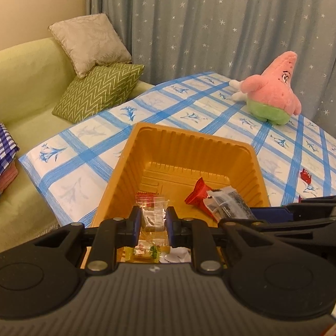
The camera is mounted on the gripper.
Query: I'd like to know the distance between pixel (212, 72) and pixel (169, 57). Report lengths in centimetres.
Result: 31.0 cm
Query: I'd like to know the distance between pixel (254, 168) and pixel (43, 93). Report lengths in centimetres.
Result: 114.8 cm
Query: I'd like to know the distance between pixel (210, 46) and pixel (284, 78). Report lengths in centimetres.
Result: 50.8 cm
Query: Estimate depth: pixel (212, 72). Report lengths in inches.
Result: 32.5 in
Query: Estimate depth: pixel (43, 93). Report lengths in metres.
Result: 0.899 m
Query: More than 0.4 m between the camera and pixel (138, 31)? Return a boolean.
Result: true
